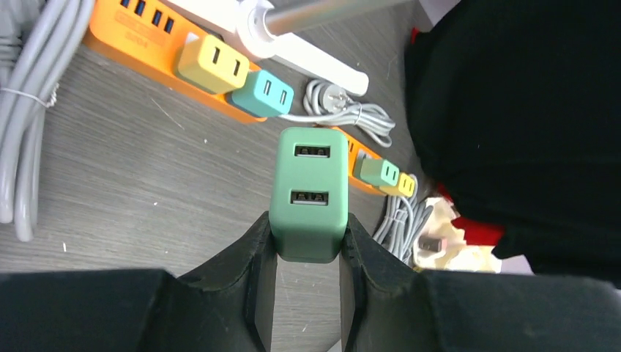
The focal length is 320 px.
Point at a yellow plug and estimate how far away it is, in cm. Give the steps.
Location: (212, 64)
Edge pixels: (180, 49), (244, 82)
Apparent span = √((244 - 180)² + (82 - 49)²) = 72 px
True span ≈ 5.2 cm
Distance = focal length × true span / apparent span = 320 × 5.2 / 72 = 23.1 cm
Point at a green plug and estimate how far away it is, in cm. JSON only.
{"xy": [307, 192], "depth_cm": 10.5}
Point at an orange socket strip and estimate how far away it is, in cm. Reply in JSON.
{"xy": [135, 29], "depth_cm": 22.3}
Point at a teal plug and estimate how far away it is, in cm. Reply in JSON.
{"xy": [262, 93], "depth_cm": 25.2}
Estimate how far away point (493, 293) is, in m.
0.03
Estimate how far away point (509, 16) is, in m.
0.40
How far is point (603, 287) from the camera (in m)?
0.03
